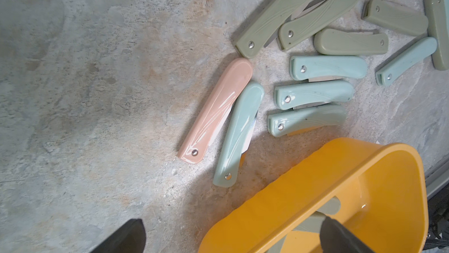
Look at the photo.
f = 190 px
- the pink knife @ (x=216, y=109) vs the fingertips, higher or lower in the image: higher
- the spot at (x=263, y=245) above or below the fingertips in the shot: below
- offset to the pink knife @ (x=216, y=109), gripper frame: left 15mm, up 21mm and forward 83mm
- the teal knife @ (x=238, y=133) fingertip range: 86mm
